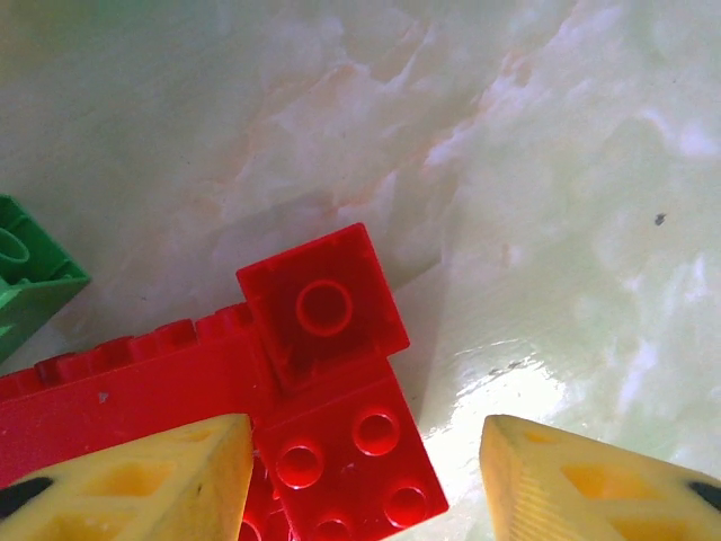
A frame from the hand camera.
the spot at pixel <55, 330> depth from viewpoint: 4.8 in
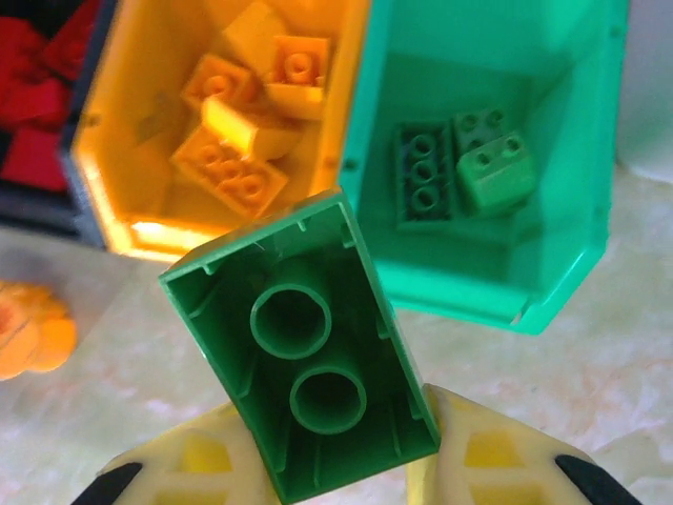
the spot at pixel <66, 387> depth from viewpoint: 9.9 in
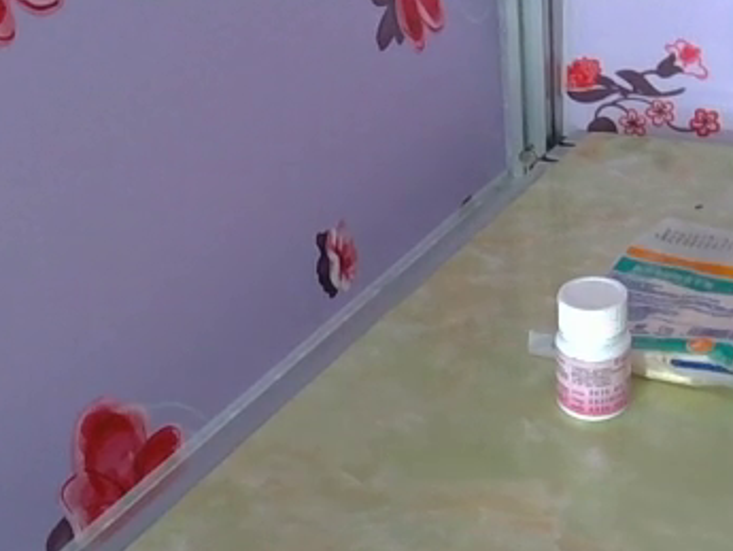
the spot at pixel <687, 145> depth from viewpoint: 21.2 in
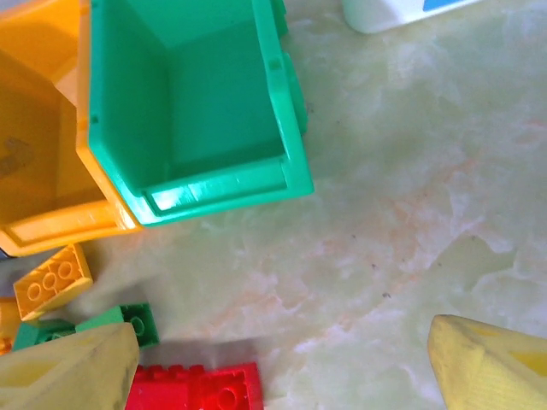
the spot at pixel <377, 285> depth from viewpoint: 8.2 in
